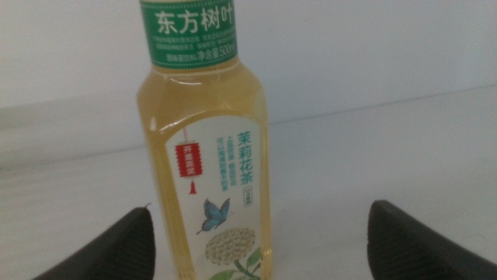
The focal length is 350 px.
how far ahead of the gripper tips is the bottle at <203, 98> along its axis 4.7 centimeters.
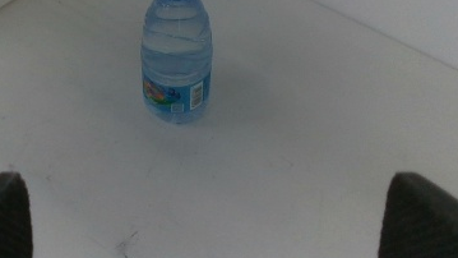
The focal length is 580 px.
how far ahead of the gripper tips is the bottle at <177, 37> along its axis 35.0 centimeters.
